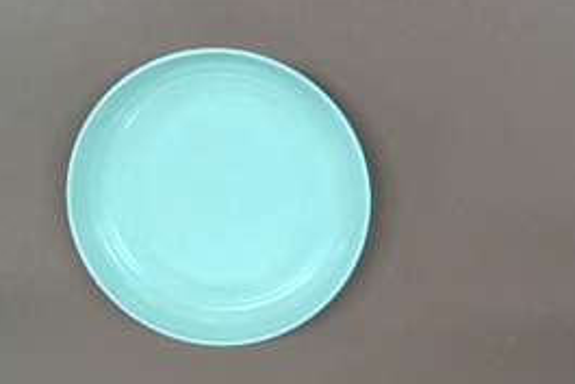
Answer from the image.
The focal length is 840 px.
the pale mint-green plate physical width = 7.8 in
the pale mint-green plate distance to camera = 22.3 in
